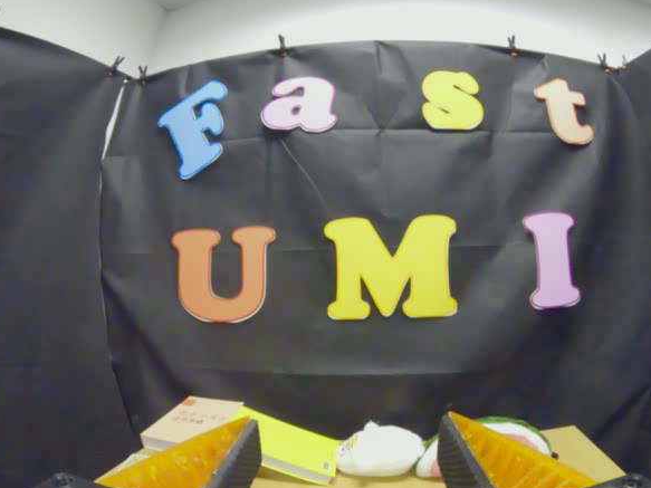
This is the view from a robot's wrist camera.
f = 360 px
Query: Measure how far the tan box at (192, 420) and the small white shoe at (381, 450) are from each other. [cm] Format: JSON
Result: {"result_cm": 40.1}
Query: is the tan box at (192, 420) closer than 100 cm to the camera
Format: JSON
Result: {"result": true}
Query: Report the depth value at the small white shoe at (381, 450). [cm] Format: JSON
Result: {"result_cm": 58.3}
Query: From this vantage point, how far off is the spot at (600, 118)? [cm] Format: JSON
Result: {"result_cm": 77.9}
Query: I'd like the distance from the camera to the spot at (283, 249). [cm] Format: JSON
Result: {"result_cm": 93.7}
